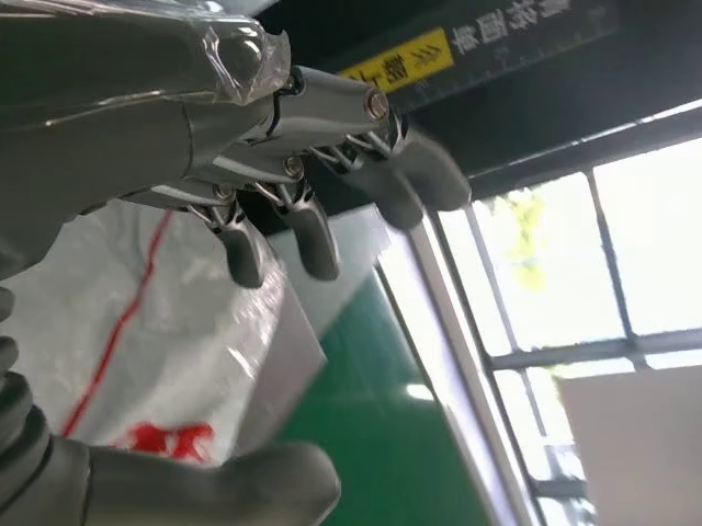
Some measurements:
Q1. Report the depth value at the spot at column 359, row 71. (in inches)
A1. 9 inches

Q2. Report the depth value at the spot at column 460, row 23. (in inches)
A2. 8 inches

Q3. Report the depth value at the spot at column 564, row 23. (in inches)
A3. 8 inches

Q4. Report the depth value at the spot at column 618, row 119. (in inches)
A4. 8 inches

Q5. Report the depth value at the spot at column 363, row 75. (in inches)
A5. 9 inches

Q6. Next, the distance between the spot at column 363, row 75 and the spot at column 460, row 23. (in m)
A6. 0.05 meters

